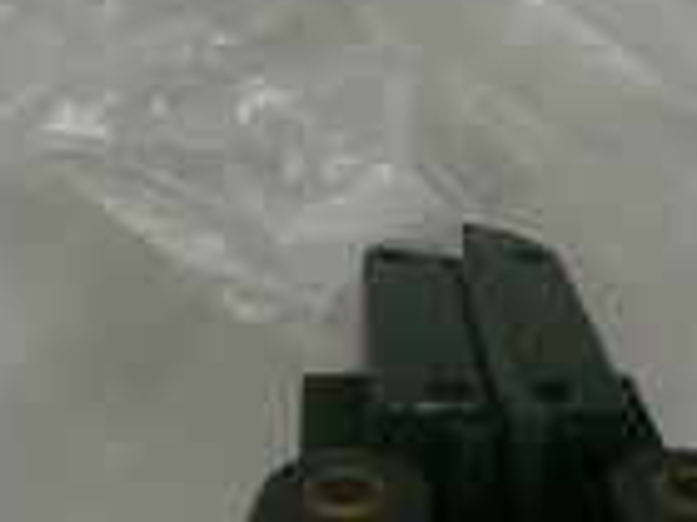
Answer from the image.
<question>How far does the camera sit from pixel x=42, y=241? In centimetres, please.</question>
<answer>approx. 13.5 cm</answer>
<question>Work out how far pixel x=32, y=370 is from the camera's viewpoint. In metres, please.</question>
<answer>approx. 0.139 m</answer>
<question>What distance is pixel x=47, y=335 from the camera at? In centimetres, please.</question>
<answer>approx. 14.1 cm</answer>
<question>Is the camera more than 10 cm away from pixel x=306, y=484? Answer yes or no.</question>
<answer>no</answer>
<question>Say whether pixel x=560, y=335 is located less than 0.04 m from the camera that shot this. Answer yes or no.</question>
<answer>no</answer>
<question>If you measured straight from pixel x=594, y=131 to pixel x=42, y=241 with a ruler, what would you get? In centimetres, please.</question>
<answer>approx. 7.7 cm</answer>
